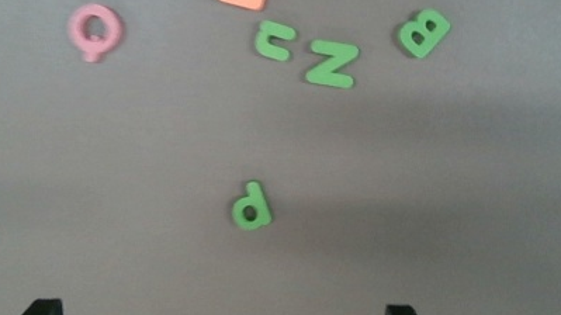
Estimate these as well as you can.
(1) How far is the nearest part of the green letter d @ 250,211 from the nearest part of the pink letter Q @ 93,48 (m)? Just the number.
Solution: 0.13
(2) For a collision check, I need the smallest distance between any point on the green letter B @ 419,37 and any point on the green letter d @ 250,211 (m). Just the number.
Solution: 0.14
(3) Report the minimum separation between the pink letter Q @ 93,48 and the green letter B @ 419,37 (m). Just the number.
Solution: 0.19
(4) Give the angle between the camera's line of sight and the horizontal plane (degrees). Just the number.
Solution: 79
